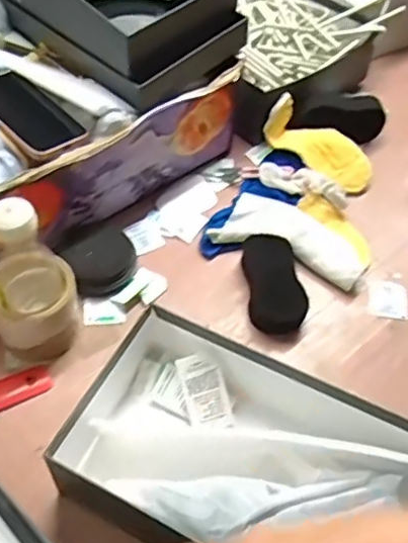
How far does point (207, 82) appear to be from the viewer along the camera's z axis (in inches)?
29.12

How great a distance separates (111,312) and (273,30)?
492 mm

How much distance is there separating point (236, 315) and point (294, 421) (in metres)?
0.142

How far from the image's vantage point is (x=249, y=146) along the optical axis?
85.2 centimetres

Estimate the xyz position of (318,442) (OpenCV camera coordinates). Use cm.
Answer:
(9.9, 14.9, 52.1)

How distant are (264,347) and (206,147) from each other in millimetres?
292

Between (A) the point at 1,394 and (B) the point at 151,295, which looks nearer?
(A) the point at 1,394

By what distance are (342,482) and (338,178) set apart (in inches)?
16.92

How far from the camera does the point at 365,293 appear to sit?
2.343 feet

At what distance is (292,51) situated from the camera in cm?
86.2

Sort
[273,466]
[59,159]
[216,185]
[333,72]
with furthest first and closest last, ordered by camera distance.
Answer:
[333,72], [216,185], [59,159], [273,466]

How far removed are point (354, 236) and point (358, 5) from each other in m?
0.392

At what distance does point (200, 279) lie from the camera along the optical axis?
714 millimetres

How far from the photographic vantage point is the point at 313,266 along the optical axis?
719mm

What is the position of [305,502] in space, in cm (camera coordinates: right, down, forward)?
(8.4, 19.2, 49.7)

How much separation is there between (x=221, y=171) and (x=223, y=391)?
0.348m

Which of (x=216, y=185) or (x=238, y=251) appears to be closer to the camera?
(x=238, y=251)

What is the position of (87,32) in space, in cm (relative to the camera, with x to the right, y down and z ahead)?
(-13.0, -26.8, 65.4)

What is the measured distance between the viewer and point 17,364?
2.064 ft

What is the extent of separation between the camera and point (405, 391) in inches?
24.99

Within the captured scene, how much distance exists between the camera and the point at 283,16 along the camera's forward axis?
88.5cm

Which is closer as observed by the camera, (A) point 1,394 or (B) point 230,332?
(A) point 1,394

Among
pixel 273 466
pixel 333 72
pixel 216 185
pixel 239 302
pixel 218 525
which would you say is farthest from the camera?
pixel 333 72
